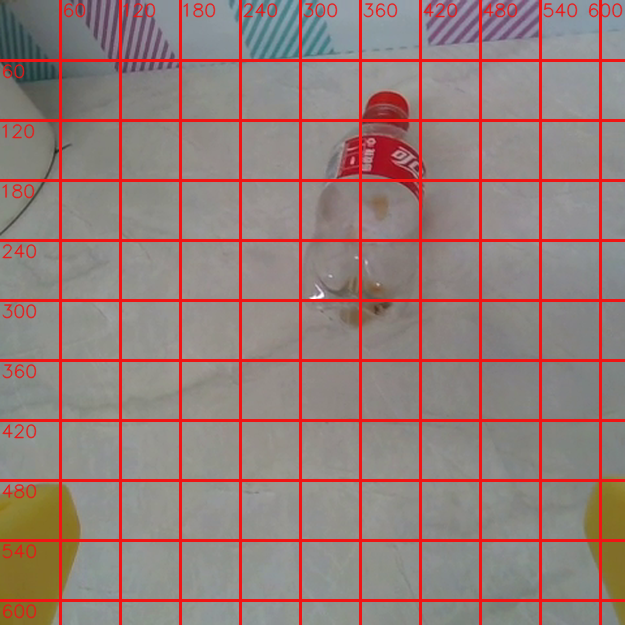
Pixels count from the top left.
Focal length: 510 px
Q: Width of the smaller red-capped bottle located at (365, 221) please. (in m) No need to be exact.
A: approximately 0.06 meters
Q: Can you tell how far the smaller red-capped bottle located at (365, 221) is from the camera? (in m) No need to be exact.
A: approximately 0.27 meters
